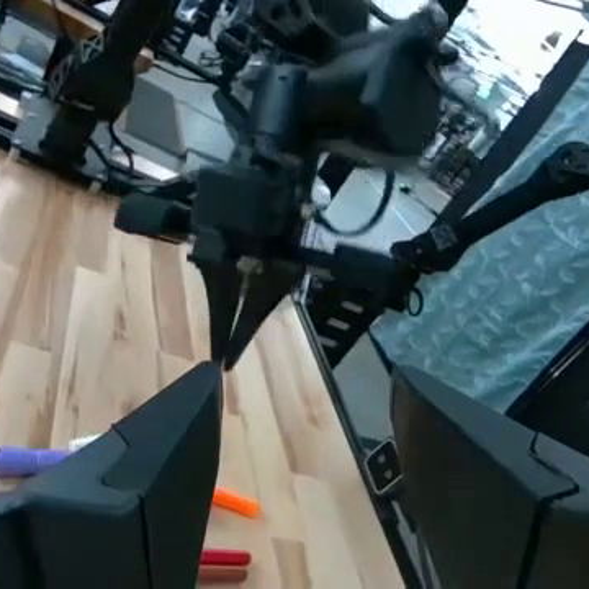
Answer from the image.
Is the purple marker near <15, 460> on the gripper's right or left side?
Going by the photo, left.

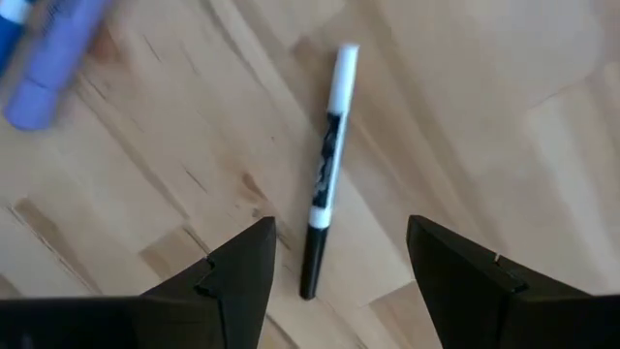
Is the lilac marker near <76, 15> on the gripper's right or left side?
Going by the photo, left.

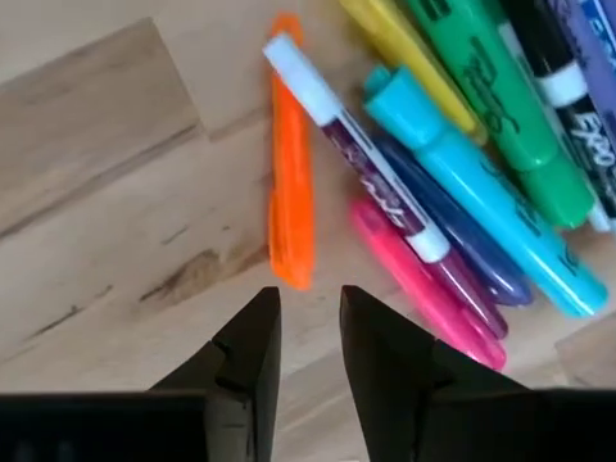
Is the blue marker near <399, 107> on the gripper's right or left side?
Going by the photo, right.

